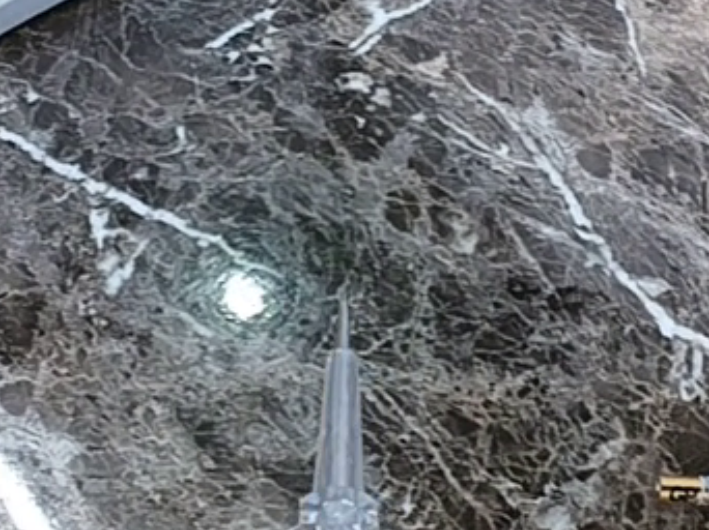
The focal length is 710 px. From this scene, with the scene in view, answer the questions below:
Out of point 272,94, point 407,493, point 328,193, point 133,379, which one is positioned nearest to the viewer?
point 407,493

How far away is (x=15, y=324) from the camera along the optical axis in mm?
278

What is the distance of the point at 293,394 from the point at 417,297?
2.31 inches

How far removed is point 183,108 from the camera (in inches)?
12.49

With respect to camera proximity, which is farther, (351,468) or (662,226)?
(662,226)

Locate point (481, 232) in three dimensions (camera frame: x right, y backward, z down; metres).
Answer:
(0.050, -0.275, -0.012)

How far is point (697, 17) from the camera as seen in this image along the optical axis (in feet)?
1.021

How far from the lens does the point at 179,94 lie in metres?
0.321

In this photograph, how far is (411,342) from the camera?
25.9 cm

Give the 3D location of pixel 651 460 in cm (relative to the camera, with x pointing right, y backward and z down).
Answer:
(10.5, -23.1, 7.0)

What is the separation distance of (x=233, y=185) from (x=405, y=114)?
0.080 metres

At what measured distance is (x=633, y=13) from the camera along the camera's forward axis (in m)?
0.316

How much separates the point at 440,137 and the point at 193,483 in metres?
0.170

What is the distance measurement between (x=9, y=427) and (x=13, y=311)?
5.1cm

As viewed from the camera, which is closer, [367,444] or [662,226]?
[367,444]

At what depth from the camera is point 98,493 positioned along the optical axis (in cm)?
24.5

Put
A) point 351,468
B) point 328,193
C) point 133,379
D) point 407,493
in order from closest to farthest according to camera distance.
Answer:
point 351,468 → point 407,493 → point 133,379 → point 328,193

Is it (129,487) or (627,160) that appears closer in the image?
(129,487)

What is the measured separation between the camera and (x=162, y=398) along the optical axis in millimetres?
259

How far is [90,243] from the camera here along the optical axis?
0.292 m

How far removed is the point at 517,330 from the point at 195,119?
17.0cm

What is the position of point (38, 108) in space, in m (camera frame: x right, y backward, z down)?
(-0.160, -0.329, -0.078)

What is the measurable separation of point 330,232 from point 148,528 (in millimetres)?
134
